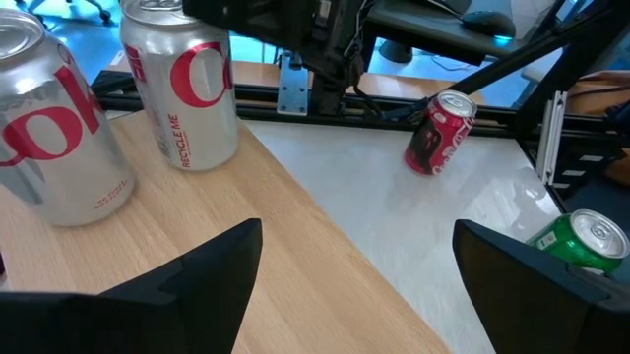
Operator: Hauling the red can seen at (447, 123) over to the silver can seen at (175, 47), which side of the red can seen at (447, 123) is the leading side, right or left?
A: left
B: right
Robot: A
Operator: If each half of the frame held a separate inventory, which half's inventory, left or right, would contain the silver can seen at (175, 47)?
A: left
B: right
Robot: A
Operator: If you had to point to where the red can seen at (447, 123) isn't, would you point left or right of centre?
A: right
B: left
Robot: B
